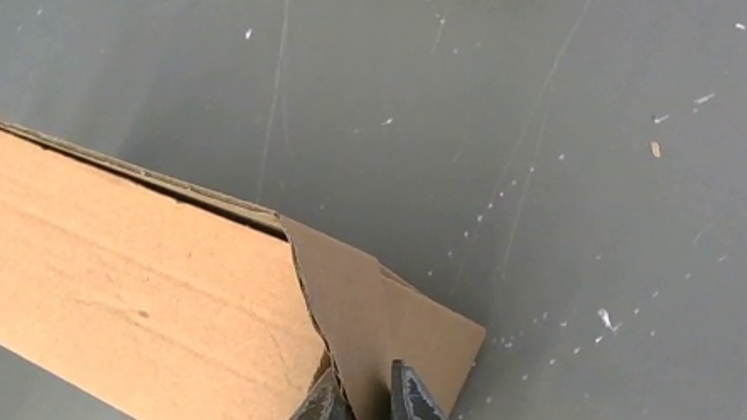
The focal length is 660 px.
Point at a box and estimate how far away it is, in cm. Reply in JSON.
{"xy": [194, 309], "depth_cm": 17.9}
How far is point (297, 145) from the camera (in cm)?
38.7
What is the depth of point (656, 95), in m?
0.338
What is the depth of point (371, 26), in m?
0.388
